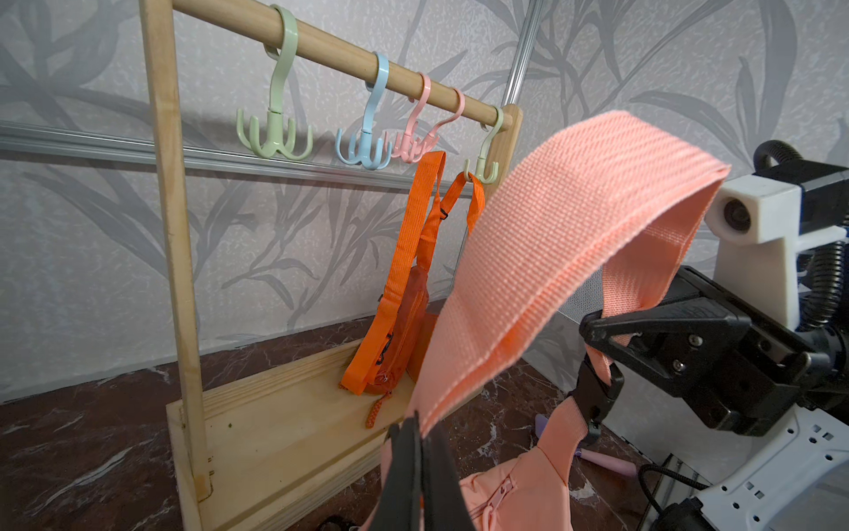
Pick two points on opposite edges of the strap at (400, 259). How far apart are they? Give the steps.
Actual size: about 43.2 cm
Edges: (353, 392), (439, 152)
Size in the image = sqrt((439 - 353)^2 + (392 - 152)^2) = 255 px
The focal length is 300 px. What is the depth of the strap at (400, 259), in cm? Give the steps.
Depth = focal length * actual size / size in the image = 300 * 43.2 / 255 = 50.8 cm
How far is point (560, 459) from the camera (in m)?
0.257
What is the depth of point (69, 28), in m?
0.391
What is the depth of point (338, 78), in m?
0.621
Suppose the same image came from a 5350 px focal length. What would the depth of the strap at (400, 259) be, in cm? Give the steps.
Depth = focal length * actual size / size in the image = 5350 * 43.2 / 255 = 906.4 cm
